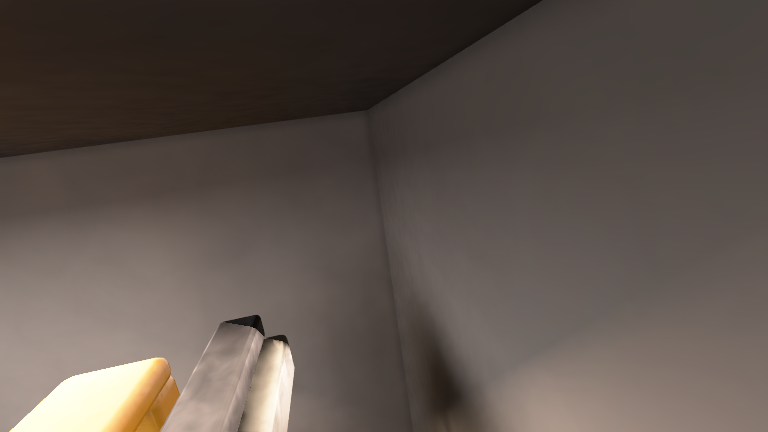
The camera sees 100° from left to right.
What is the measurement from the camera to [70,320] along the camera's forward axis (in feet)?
5.457

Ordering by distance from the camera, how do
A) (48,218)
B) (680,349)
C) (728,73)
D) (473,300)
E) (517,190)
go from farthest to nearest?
(48,218), (473,300), (517,190), (680,349), (728,73)

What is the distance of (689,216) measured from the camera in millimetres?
248

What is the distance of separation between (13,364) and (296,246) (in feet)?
5.072

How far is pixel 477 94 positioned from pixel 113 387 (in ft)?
3.546

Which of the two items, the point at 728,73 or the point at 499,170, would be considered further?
the point at 499,170

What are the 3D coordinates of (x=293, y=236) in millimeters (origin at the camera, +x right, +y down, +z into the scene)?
(-499, 113, 1780)

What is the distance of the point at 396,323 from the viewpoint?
2.026 meters

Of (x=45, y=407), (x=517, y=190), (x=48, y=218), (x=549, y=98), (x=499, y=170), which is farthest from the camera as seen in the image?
(x=48, y=218)

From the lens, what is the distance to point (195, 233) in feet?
5.513

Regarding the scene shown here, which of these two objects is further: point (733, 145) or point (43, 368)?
point (43, 368)

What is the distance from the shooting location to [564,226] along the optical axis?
386 mm

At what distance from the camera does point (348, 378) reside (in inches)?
80.80

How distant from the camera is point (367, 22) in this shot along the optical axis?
34.8cm

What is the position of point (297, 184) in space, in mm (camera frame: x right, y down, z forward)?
(-461, -168, 1720)

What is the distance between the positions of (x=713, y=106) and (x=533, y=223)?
24.2cm

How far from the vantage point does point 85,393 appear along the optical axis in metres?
0.801

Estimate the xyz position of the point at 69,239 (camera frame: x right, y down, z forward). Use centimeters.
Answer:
(-153.8, 11.5, 157.8)

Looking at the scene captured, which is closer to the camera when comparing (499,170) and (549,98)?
(549,98)

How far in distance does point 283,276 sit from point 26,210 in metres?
1.211

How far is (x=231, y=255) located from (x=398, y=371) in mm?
1276

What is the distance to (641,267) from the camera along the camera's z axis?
0.970 feet

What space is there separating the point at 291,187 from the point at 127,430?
3.883 feet
